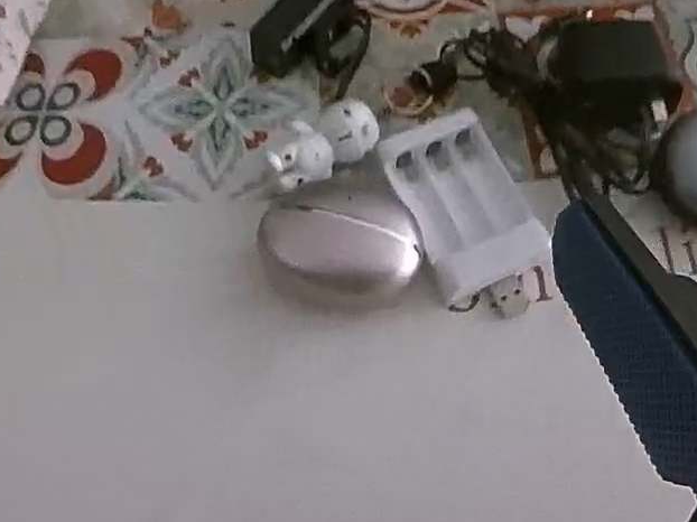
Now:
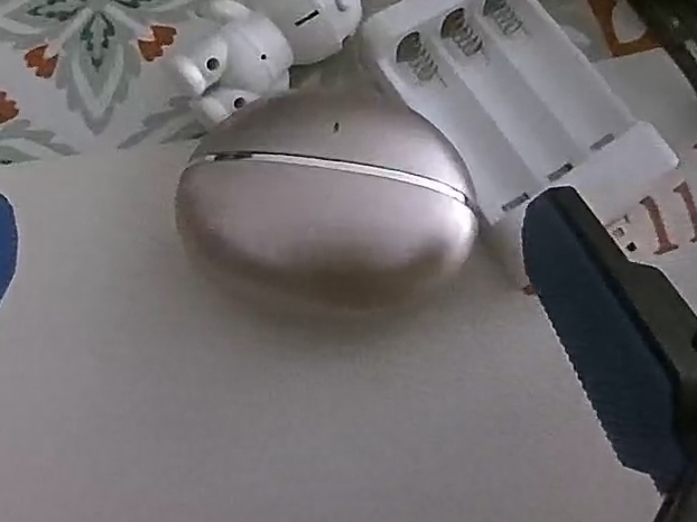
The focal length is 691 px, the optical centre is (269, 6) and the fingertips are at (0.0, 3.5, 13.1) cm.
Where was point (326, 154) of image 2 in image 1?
[342, 213]
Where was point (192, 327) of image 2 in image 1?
[256, 302]
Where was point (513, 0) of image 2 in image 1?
[475, 138]
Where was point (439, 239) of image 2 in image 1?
[399, 267]
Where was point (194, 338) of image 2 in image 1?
[255, 311]
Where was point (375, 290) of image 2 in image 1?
[359, 288]
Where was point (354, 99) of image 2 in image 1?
[365, 185]
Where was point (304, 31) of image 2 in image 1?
[342, 145]
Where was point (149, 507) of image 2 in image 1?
[214, 403]
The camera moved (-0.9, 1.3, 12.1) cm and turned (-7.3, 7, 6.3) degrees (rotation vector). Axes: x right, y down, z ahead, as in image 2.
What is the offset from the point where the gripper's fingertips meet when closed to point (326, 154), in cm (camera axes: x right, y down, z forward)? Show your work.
Match in image 1: (342, 213)
Lens distortion: small
Corrected for the turn = (342, 213) rotated by (7.3, -7, -6.3) degrees = (273, 115)
Parallax in x = 273 - 326 = -53 px
Pixels from centre = 273 - 269 = 4 px
Depth = (focal length * move right - pixels from centre * move ahead) / parallax = (691 * (-0.9) - 4 * 12.1) / (-53) = (-621.9 - 48.4) / (-53) = -670.3 / (-53) = 12.6 cm
Right of the camera = (x - centre x) * depth / focal length = (326 - 269) * 12.6 / 691 = 1.0 cm
Down from the camera = (y - centre y) * depth / focal length = (154 - 6) * 12.6 / 691 = 2.7 cm
Offset = (right, down, depth) - fingertips = (1.0, 2.7, 12.6) - (0.0, 3.5, 13.1) = (1.0, -0.8, -0.5) cm
If I closed now, would that point be between the fingertips? yes
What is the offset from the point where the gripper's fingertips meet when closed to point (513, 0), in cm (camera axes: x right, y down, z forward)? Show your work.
Match in image 1: (475, 138)
Lens distortion: small
Corrected for the turn = (475, 138) rotated by (7.3, -7, -6.3) degrees = (392, 28)
Parallax in x = 392 - 513 = -121 px
Pixels from centre = 392 - 269 = 123 px
Depth = (focal length * move right - pixels from centre * move ahead) / parallax = (691 * (-0.9) - 123 * 12.1) / (-121) = (-621.9 - 1488.3) / (-121) = -2110.2 / (-121) = 17.4 cm
Right of the camera ~ 6.4 cm
Down from the camera ~ -0.2 cm
Offset = (right, down, depth) - fingertips = (6.4, -0.2, 17.4) - (0.0, 3.5, 13.1) = (6.4, -3.7, 4.3) cm
If I closed now, would that point be between the fingertips? no
